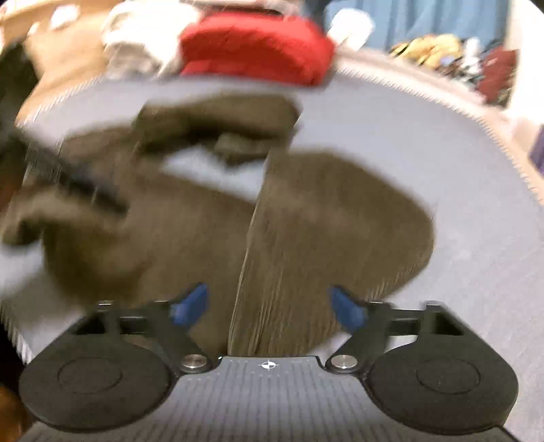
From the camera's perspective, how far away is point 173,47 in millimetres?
793

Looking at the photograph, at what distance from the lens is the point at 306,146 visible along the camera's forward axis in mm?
463

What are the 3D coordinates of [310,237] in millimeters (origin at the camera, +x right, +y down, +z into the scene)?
(42, 9, 284)

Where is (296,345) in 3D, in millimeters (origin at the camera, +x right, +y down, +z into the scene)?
(21, 101, 205)

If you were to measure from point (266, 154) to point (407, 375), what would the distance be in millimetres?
391

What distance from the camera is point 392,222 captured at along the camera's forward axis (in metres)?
0.30

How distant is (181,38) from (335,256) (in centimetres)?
100.7

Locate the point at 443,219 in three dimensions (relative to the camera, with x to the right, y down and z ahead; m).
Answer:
(0.276, -0.017, 0.343)

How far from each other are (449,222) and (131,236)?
46.1cm

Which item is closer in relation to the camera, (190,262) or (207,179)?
(190,262)

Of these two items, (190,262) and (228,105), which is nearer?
(190,262)

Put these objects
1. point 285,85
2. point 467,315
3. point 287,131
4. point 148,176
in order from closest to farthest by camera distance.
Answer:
1. point 467,315
2. point 148,176
3. point 287,131
4. point 285,85

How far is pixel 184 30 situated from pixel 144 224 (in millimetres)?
944

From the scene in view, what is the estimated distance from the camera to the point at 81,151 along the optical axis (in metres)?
0.39

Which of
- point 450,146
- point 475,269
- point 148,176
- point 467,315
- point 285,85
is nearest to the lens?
point 467,315

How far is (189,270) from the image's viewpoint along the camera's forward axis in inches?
9.90

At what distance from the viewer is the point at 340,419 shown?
0.127ft

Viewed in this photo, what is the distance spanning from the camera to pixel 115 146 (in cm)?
37.1

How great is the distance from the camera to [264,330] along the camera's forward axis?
0.695ft

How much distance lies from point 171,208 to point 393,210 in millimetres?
292

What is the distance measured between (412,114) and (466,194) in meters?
0.47

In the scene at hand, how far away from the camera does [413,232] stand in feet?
0.95

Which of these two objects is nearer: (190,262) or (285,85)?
(190,262)
